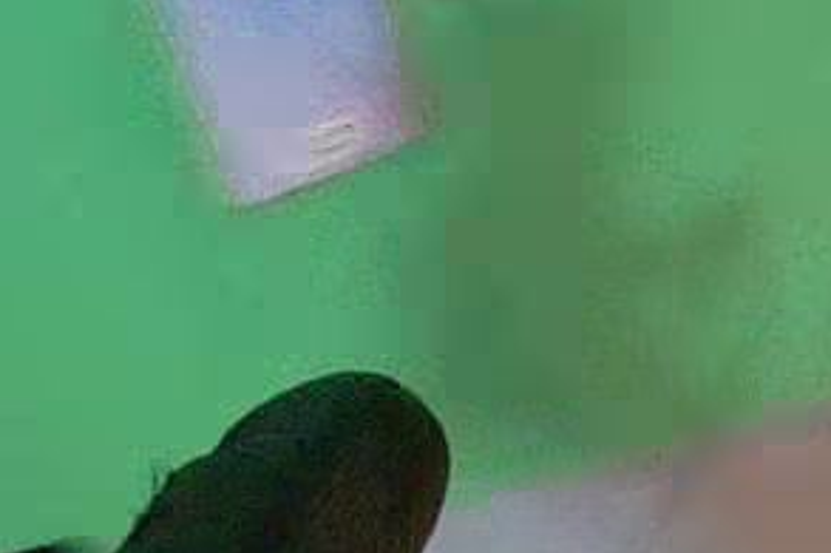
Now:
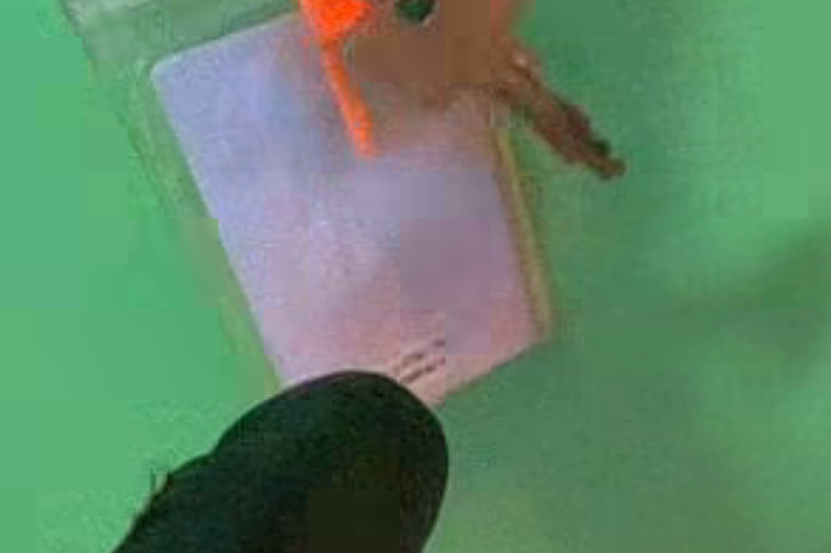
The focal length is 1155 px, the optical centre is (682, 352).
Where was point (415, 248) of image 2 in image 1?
[324, 47]
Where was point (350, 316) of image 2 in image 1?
[278, 101]
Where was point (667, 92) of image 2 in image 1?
out of view
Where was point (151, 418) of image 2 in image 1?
[131, 207]
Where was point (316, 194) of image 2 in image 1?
out of view
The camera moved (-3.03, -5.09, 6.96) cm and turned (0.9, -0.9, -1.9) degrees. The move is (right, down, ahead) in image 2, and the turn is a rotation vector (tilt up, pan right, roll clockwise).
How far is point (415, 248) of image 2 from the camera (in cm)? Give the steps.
Match in image 1: (324, 47)
Lens distortion: small
Corrected for the turn = (324, 47) rotated by (-0.9, 0.9, 1.9) degrees = (355, 56)
Shift in y = 56 - 248 = -192 px
Pixels from centre = 56 - 352 = -296 px
Depth = (focal length * move down - pixels from centre * move ahead) / shift = (1155 * (-5.09) - (-296) * 6.96) / (-192) = (-5878.95 - (-2060.16)) / (-192) = -3818.79 / (-192) = 19.9 cm
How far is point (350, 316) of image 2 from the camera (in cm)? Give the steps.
Match in image 1: (278, 101)
Lens distortion: small
Corrected for the turn = (278, 101) rotated by (-0.9, 0.9, 1.9) degrees = (308, 108)
Shift in y = 108 - 316 = -208 px
Pixels from centre = 108 - 352 = -244 px
Depth = (focal length * move down - pixels from centre * move ahead) / shift = (1155 * (-5.09) - (-244) * 6.96) / (-208) = (-5878.95 - (-1698.24)) / (-208) = -4180.71 / (-208) = 20.1 cm
